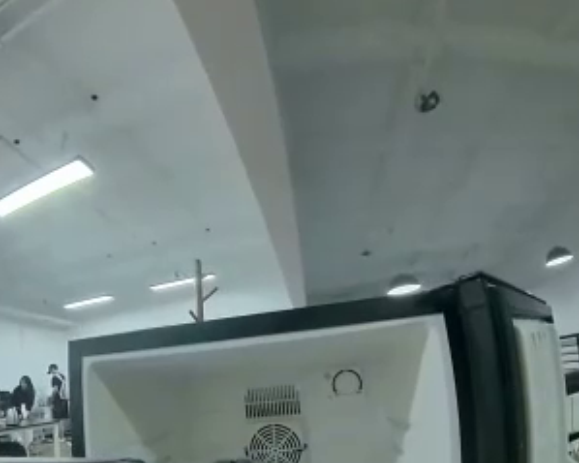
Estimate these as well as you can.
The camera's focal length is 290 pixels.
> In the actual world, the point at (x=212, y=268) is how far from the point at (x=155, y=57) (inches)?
around 152.4 in
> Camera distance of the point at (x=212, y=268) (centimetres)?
around 536.9 cm
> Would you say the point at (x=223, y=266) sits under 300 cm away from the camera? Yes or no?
no
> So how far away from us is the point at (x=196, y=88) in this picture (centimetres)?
around 251.4 cm
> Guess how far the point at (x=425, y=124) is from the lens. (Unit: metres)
around 3.061 m
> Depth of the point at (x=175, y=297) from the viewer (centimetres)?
around 531.1 cm
